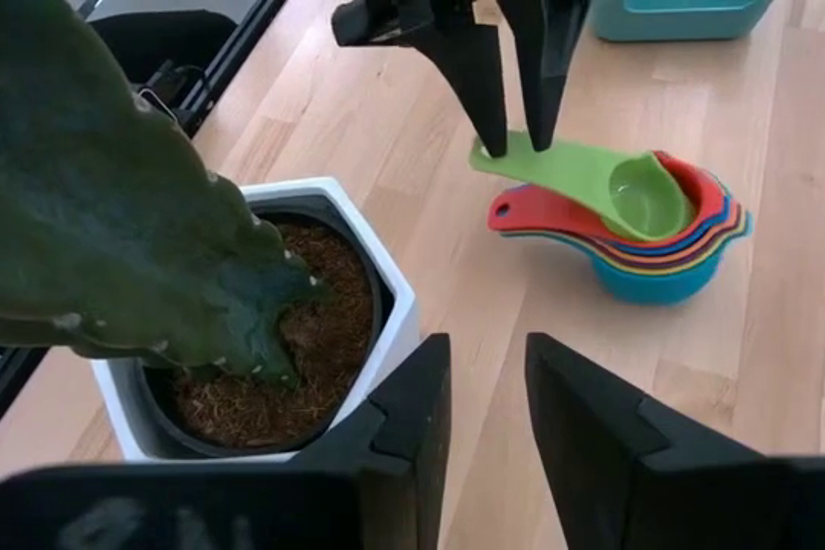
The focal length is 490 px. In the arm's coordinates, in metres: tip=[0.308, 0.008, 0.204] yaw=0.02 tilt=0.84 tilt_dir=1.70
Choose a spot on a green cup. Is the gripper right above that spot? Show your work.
Green cup: pixel (640, 190)
Spot straight below the gripper: (507, 461)
Gap right in the picture ≈ 0.085 m
Gap up in the picture ≈ 0.139 m
Picture right, in the arm's axes = (cos(yaw), sin(yaw)) = (cos(0.02), sin(0.02)) = (1.000, 0.020)
Picture up, in the arm's axes = (-sin(yaw), cos(yaw)) = (-0.020, 1.000)
Move = gap right * picture right + gap up * picture up = 0.085 * (1.000, 0.020) + 0.139 * (-0.020, 1.000) = (0.082, 0.141) m
New position = tip + move = (0.308, 0.008) + (0.082, 0.141) = (0.390, 0.149) m
Length of the move = sqrt(0.082^2 + 0.141^2) = 0.163 m
Lined up (within 0.02 m)? 0.163 >= 0.02, so no
